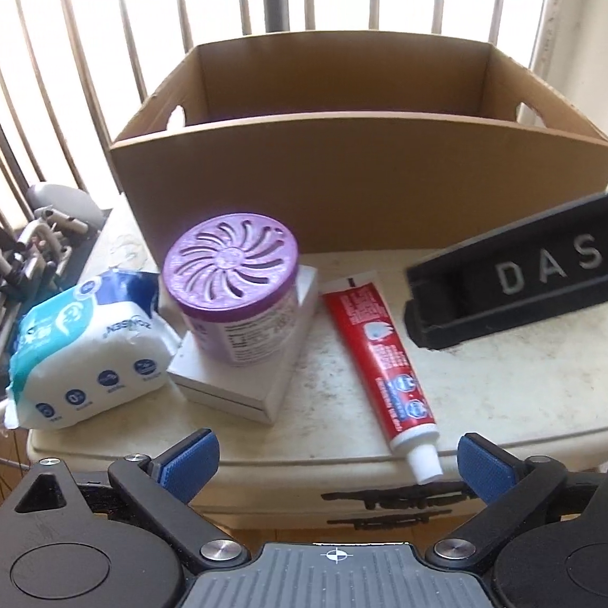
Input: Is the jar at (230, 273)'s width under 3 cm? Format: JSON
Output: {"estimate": false}
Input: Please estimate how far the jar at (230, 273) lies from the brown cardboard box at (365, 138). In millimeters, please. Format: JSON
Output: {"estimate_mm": 118}
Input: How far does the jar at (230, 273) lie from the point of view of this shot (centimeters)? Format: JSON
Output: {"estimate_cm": 17.1}
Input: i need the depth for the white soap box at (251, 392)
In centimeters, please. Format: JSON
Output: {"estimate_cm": 19.3}
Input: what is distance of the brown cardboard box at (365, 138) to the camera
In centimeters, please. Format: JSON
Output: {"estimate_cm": 21.1}
